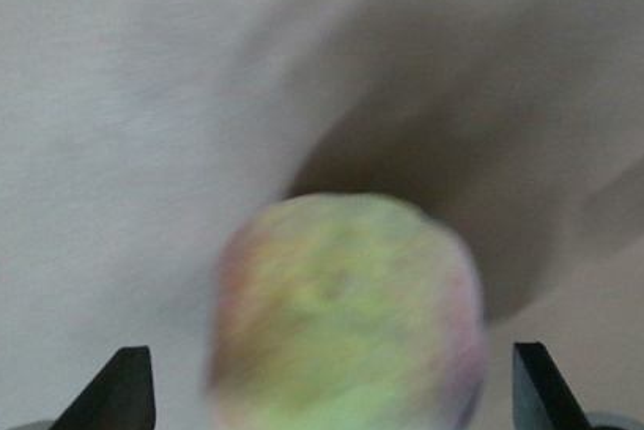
1. How far left/right must the TCP travel to sit in line with the peach?
Around 0.005 metres to the right.
2. What's the distance from my viewpoint to the peach?
It's roughly 0.134 metres from the lens.
